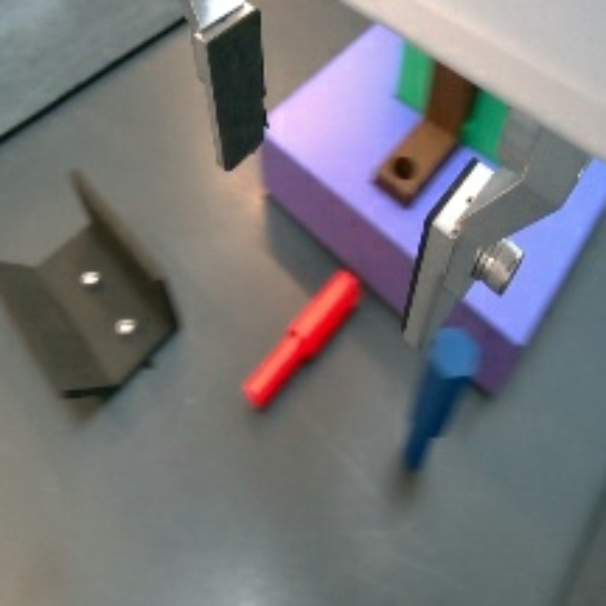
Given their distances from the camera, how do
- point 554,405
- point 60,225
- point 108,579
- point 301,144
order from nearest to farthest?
point 108,579 → point 554,405 → point 301,144 → point 60,225

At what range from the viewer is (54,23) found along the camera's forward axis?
1.494 feet

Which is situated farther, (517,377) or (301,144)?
(301,144)

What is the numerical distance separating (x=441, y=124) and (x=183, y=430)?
251 mm

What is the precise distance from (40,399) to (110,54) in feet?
1.030

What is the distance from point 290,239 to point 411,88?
5.23 inches

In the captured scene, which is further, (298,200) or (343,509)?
(298,200)

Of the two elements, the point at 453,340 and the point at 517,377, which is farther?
the point at 517,377

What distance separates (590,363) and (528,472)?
3.42 inches

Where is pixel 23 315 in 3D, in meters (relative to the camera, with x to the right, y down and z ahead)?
(-0.192, 0.007, 0.297)

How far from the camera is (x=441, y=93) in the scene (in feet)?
1.045

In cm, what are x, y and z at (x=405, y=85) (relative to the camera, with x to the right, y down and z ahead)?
(8.3, -13.2, 35.6)

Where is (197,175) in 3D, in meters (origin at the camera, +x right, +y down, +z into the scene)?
(-0.098, -0.089, 0.408)

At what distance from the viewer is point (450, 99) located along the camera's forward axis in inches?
12.43

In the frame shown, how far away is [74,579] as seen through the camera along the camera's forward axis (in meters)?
0.254

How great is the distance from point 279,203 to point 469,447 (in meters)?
0.216

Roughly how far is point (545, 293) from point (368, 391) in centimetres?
12.2

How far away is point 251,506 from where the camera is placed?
27.2 centimetres

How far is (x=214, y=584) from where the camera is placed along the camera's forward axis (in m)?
0.252

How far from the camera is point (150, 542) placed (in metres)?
0.263

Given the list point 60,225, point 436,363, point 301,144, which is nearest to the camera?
point 436,363

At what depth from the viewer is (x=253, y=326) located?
1.091ft

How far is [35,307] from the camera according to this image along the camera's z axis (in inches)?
12.31
